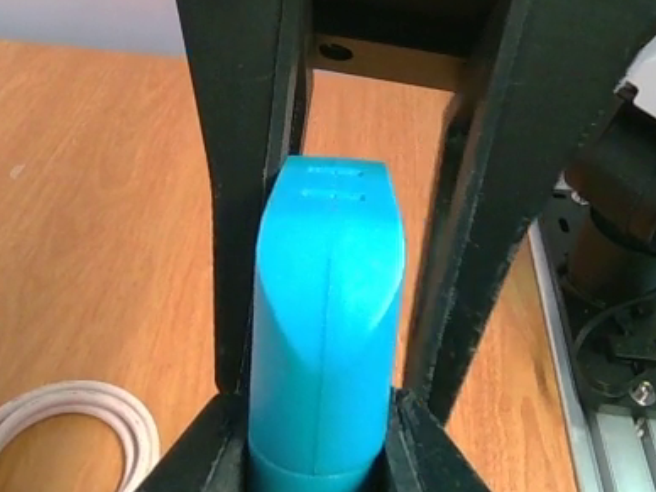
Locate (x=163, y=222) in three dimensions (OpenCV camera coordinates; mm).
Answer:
(-125, -18, 497)

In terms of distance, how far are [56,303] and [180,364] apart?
9.8 cm

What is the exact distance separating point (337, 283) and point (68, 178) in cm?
50.3

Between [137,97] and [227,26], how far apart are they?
55.0cm

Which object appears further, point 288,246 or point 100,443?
point 100,443

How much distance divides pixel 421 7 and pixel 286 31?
0.048 meters

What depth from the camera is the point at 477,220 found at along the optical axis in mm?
102

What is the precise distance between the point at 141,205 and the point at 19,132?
14.9 centimetres

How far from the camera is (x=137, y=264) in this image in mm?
465

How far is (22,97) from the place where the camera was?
595 millimetres

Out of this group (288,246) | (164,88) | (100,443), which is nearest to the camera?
(288,246)

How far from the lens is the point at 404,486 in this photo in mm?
71

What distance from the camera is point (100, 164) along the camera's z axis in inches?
21.17

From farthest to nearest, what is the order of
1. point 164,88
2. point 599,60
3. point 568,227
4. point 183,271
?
point 164,88, point 568,227, point 183,271, point 599,60

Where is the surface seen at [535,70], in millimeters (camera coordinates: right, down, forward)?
(30, -26, 95)

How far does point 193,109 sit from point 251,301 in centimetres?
53.0

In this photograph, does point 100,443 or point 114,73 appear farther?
point 114,73

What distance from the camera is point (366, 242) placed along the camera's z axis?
0.234 ft

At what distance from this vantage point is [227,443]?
78mm

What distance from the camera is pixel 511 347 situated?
44.3cm

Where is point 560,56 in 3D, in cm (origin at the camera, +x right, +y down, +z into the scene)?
(3.4, -2.7, 9.5)

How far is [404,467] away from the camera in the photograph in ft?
0.238

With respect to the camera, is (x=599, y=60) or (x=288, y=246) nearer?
(x=288, y=246)
